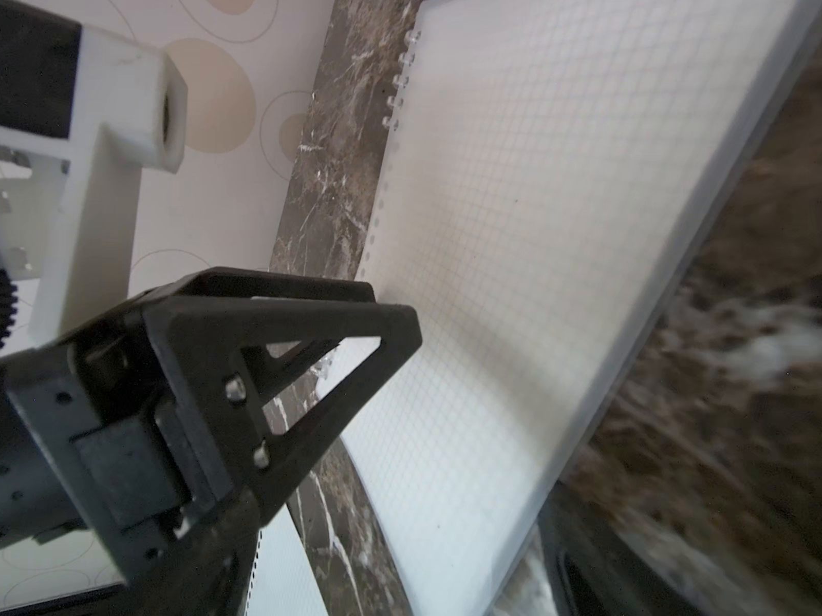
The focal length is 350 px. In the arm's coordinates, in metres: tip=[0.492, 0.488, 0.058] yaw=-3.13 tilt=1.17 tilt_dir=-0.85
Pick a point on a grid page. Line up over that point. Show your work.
Grid page: at (567, 116)
Spot straight below the gripper: (493, 490)
Error right in the picture ~ 0.045 m
Error up in the picture ~ 0.105 m
Picture right, in the arm's axes = (cos(yaw), sin(yaw)) = (cos(-3.13), sin(-3.13)) = (-1.000, -0.012)
Picture up, in the arm's axes = (-sin(yaw), cos(yaw)) = (0.012, -1.000)
Move = error right * picture right + error up * picture up = 0.045 * (-1.000, -0.012) + 0.105 * (0.012, -1.000) = (-0.044, -0.106) m
Target = tip + move = (0.492, 0.488) + (-0.044, -0.106) = (0.448, 0.382) m
Length of the move = sqrt((-0.044)**2 + (-0.106)**2) = 0.115 m
Lined up before the move (within 0.02 m)? 0.115 >= 0.02, so no
